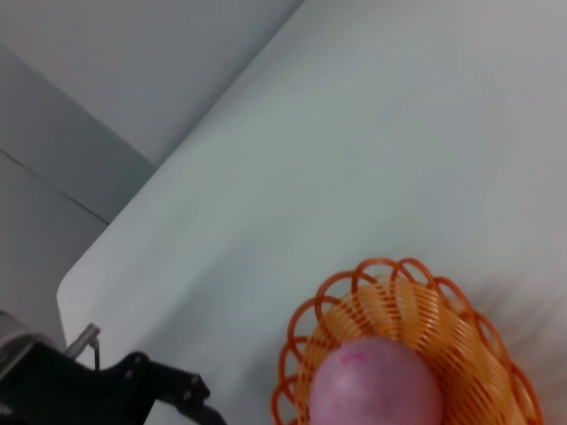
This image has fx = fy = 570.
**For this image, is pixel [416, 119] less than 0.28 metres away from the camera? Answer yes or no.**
no

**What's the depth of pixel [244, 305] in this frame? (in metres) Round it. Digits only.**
0.47

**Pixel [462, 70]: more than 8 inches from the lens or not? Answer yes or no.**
yes

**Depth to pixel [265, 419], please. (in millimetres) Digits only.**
383

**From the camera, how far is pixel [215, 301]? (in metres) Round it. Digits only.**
0.50

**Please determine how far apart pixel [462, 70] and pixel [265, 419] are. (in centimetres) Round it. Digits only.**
30

